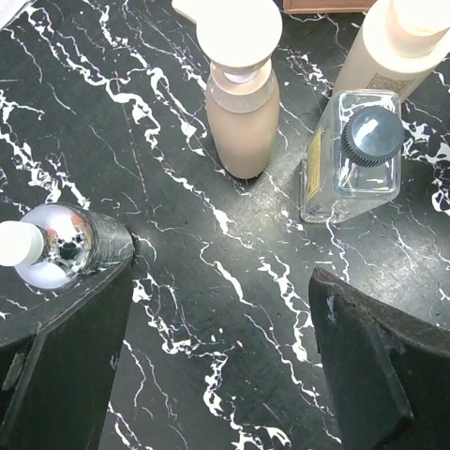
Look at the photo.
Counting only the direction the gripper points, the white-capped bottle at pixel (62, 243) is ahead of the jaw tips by 9 cm.
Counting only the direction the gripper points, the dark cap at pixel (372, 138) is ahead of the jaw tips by 10 cm.
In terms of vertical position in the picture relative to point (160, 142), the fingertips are further down.
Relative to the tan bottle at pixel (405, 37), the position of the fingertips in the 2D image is lower.
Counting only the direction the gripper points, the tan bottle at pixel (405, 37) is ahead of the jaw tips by 19 cm.
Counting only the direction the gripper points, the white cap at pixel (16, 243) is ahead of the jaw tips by 7 cm.
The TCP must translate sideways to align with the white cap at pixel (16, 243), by 14 cm left.
